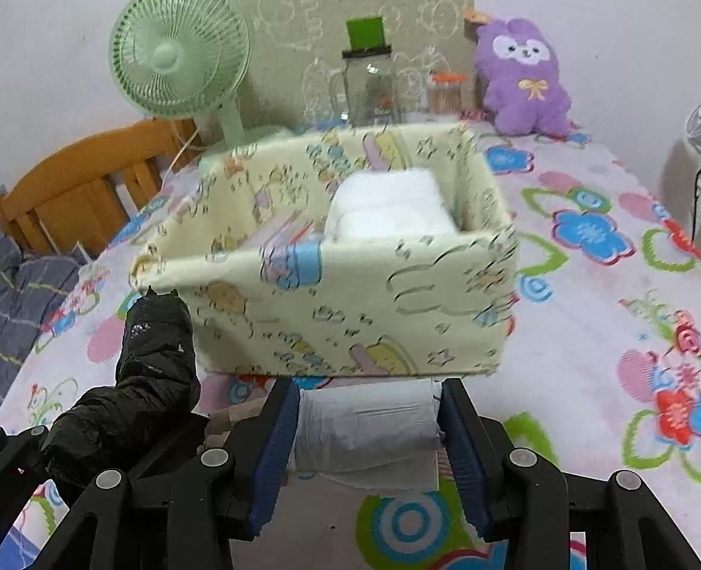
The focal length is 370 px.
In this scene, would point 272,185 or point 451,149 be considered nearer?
point 451,149

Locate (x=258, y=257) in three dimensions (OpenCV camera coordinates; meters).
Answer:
(-0.040, -0.012, 0.155)

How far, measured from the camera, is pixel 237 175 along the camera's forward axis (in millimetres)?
283

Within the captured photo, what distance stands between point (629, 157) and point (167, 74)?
84.3 centimetres

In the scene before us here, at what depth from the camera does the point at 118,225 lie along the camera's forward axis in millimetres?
829

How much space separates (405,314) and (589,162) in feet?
1.287

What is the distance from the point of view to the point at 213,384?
9.14 inches

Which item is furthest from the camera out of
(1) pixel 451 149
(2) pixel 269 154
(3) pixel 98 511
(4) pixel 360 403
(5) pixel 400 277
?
(2) pixel 269 154

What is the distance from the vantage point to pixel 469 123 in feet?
1.719

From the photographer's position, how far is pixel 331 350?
19.4 centimetres

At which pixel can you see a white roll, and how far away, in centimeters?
(390, 213), 20.4 centimeters

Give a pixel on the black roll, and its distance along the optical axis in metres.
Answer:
(146,376), 0.120 metres

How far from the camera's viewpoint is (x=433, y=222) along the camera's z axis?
0.646 feet

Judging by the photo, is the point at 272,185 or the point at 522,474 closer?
the point at 522,474

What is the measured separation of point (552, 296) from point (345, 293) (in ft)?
0.532

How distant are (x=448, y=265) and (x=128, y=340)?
0.443 ft

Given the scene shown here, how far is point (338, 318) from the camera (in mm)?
175

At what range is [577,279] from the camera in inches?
9.44

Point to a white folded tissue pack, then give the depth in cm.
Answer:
(366, 432), 10.6 cm

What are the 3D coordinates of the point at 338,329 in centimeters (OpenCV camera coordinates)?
(-0.6, 2.2, 18.0)
